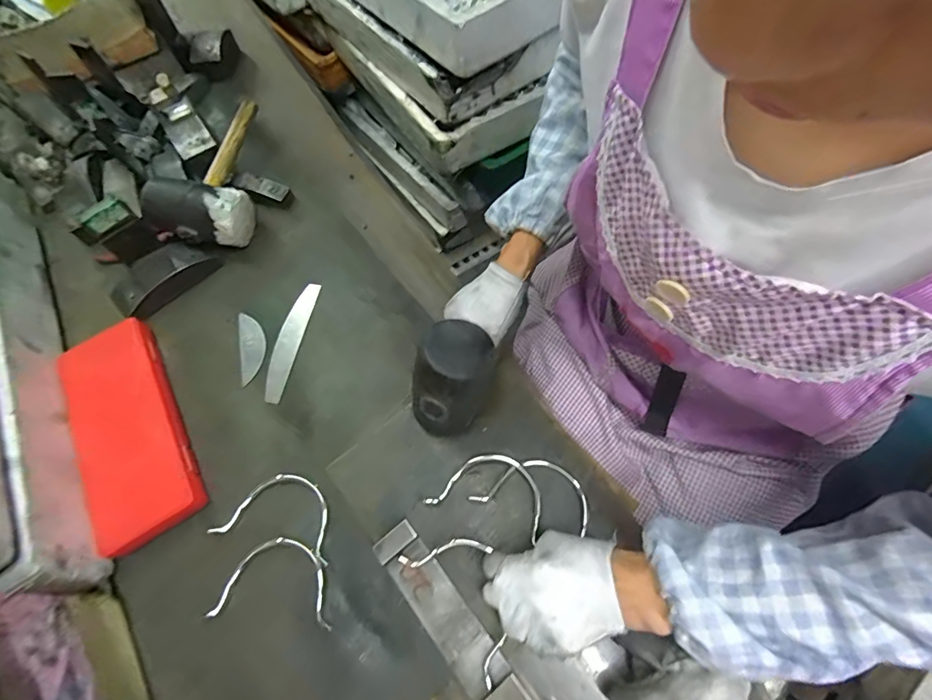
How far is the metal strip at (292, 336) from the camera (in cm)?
53.2
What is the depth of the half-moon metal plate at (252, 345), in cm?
53.0
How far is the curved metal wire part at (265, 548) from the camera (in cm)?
41.3
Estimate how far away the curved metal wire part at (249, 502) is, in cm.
44.3
